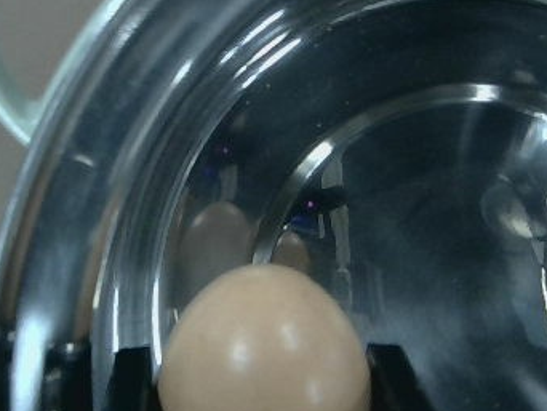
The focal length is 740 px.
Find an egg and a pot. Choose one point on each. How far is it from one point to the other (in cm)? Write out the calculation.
Egg: pixel (264, 371), depth ≈ 13.4 cm
Pot: pixel (403, 72), depth ≈ 22.3 cm
Offset across the image ≈ 7.8 cm
Depth offset = 22.3 − 13.4 = 8.9 cm
Total distance = √(offset across the image² + depth offset²) = √(7.8² + 8.9²) = 11.8 cm
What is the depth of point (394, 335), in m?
0.224
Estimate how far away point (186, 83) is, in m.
0.166
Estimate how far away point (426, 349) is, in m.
0.224
